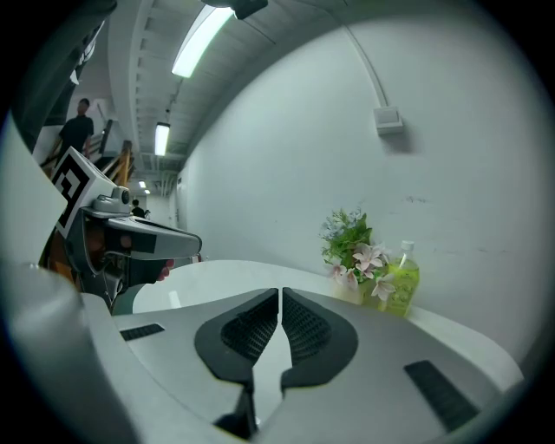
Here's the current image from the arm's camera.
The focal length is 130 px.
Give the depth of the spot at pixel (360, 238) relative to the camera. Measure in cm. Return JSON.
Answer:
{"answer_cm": 32.6}
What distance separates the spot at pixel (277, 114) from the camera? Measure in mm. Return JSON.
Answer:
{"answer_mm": 632}
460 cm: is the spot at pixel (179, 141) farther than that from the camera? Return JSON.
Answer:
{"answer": false}
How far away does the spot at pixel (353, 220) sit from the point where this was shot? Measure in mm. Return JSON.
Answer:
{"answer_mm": 336}
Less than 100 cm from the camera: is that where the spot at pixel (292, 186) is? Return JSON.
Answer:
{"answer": true}
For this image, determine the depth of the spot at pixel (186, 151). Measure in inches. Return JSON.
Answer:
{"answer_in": 99.0}
